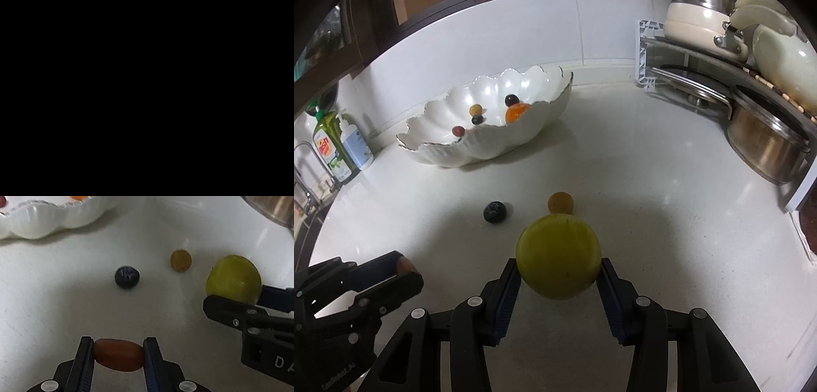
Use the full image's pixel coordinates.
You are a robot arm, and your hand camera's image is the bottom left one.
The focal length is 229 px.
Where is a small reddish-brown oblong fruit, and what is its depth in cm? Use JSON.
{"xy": [119, 360], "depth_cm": 11.3}
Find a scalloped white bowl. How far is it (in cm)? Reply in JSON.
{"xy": [17, 222], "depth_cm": 17.4}
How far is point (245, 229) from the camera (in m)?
0.32
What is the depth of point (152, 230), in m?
0.27
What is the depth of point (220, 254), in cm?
26.2
